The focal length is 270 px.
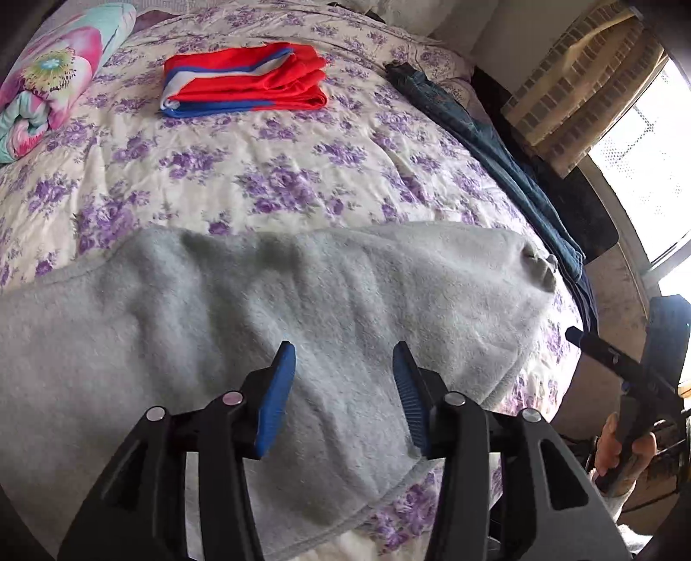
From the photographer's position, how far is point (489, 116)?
62.8 centimetres

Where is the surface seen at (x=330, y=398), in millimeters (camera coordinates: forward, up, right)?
(146, -68, -8)

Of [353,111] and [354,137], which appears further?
[353,111]

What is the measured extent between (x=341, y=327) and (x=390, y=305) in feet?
0.126

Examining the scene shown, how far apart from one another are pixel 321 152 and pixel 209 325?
0.699ft

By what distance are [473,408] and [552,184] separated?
0.893m

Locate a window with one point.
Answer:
(648,164)

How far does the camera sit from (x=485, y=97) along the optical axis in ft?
2.011

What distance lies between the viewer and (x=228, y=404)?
0.232 ft

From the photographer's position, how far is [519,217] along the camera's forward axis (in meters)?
0.422

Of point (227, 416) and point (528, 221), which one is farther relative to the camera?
point (528, 221)

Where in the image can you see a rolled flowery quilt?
(47, 73)

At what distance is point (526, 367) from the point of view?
0.248m

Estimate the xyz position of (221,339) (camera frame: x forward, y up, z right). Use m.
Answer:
(0.134, -0.031, -0.067)

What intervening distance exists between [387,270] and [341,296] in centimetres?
4.0

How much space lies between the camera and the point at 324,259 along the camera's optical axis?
0.176 meters

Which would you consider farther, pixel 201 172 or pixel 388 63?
pixel 388 63

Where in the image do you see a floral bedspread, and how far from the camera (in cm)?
(258, 172), 22.2 cm

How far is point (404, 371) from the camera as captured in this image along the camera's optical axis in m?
0.099

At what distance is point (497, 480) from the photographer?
167mm
